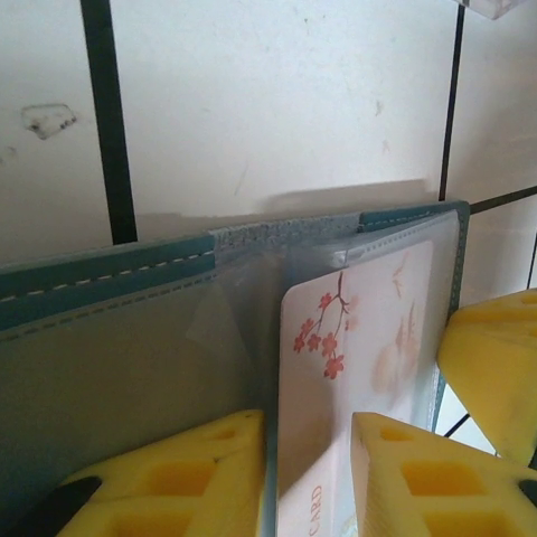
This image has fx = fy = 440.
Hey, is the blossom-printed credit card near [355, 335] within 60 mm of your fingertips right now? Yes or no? yes
